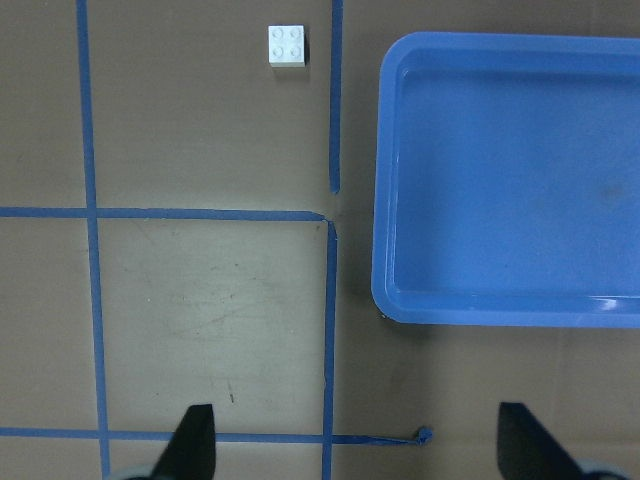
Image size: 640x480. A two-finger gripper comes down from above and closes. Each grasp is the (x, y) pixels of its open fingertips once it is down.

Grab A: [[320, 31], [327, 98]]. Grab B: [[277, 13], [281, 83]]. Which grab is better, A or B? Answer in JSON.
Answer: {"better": "B", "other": "misses"}

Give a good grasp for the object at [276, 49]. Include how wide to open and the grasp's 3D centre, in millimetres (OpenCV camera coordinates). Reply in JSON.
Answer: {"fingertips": [[259, 49], [316, 48]], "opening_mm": 53, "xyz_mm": [-33, -181, 435]}

